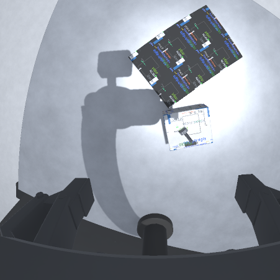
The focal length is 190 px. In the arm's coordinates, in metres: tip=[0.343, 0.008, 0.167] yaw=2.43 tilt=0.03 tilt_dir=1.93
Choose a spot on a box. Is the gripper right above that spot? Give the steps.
Box: pixel (190, 122)
Going straight down, the gripper lands at: (159, 111)
Gap right in the image ≈ 0.054 m
Gap up in the image ≈ -0.013 m
Image right, in the arm's axes = (cos(yaw), sin(yaw)) = (cos(2.43), sin(2.43)) = (-0.757, 0.653)
Image up, in the arm's axes = (-sin(yaw), cos(yaw)) = (-0.653, -0.757)
Move = gap right × image right + gap up × image up = 0.054 × (-0.757, 0.653) + (-0.013) × (-0.653, -0.757) = (-0.032, 0.045) m
New position = tip + move = (0.343, 0.008) + (-0.032, 0.045) = (0.311, 0.053) m
Distance to move = √((-0.032)² + 0.045²) = 0.055 m
Lined up (within 0.02 m)? 0.055 ≥ 0.02, so no
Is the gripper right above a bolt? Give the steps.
Bolt: pixel (184, 133)
Going straight down, the gripper lands at: (159, 111)
Gap right in the image ≈ 0.040 m
Gap up in the image ≈ -0.029 m
Image right, in the arm's axes = (cos(yaw), sin(yaw)) = (cos(2.43), sin(2.43)) = (-0.757, 0.653)
Image up, in the arm's axes = (-sin(yaw), cos(yaw)) = (-0.653, -0.757)
Move = gap right × image right + gap up × image up = 0.040 × (-0.757, 0.653) + (-0.029) × (-0.653, -0.757) = (-0.011, 0.048) m
New position = tip + move = (0.343, 0.008) + (-0.011, 0.048) = (0.332, 0.056) m
Distance to move = √((-0.011)² + 0.048²) = 0.049 m
Lined up (within 0.02 m)? 0.049 ≥ 0.02, so no
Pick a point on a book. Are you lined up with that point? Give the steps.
Book: pixel (185, 56)
Going straight down, the gripper lands at: (159, 111)
Gap right in the image ≈ 0.049 m
Gap up in the image ≈ 0.102 m
Image right, in the arm's axes = (cos(yaw), sin(yaw)) = (cos(2.43), sin(2.43)) = (-0.757, 0.653)
Image up, in the arm's axes = (-sin(yaw), cos(yaw)) = (-0.653, -0.757)
Move = gap right × image right + gap up × image up = 0.049 × (-0.757, 0.653) + 0.102 × (-0.653, -0.757) = (-0.104, -0.045) m
New position = tip + move = (0.343, 0.008) + (-0.104, -0.045) = (0.239, -0.037) m
Distance to move = √((-0.104)² + (-0.045)²) = 0.113 m
Lined up (within 0.02 m)? 0.113 ≥ 0.02, so no
